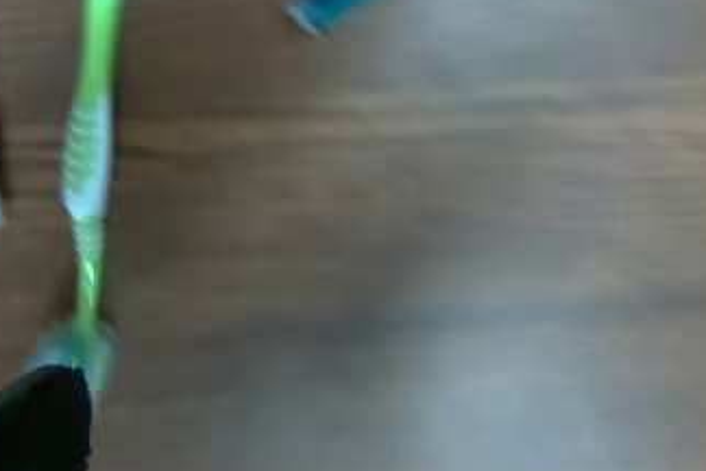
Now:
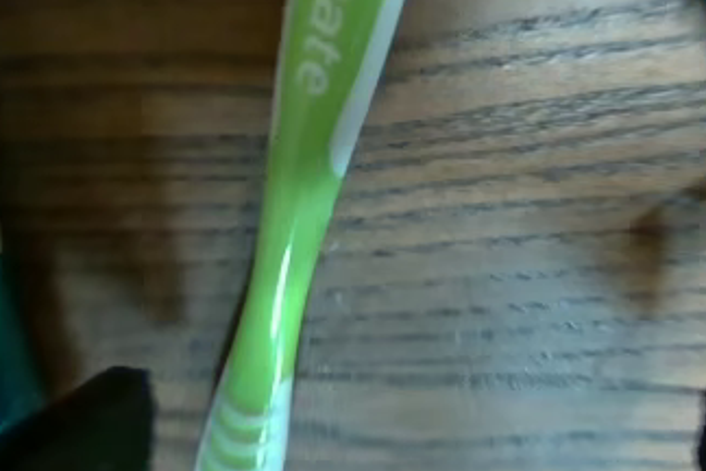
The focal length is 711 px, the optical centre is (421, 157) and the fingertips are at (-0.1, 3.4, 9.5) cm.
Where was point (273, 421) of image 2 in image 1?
[98, 115]
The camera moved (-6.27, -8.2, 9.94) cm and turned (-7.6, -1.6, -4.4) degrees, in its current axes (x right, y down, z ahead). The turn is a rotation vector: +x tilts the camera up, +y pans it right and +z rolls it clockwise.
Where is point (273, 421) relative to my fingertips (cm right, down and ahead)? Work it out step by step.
In image 1: (98, 115)
Lens distortion: small
With the camera's turn undone = (98, 115) rotated by (7.6, 1.6, 4.4) degrees = (124, -4)
Parallax in y = -4 - 421 = -425 px
Pixels from centre = -4 - 157 = -161 px
Depth = (focal length * move down - pixels from centre * move ahead) / parallax = (711 * (-8.2) - (-161) * 9.94) / (-425) = (-5830.2 - (-1600.34)) / (-425) = -4229.86 / (-425) = 10.0 cm
Right of the camera = (x - centre x) * depth / focal length = (273 - 421) * 10.0 / 711 = -2.1 cm
Down from the camera = (y - centre y) * depth / focal length = (421 - 157) * 10.0 / 711 = 3.7 cm
From the fingertips = (right, down, depth) - fingertips = (-2.1, 3.7, 10.0) - (-0.1, 3.4, 9.5) = (-2.0, 0.3, 0.5) cm
If I closed now, would that point be between the fingertips? yes
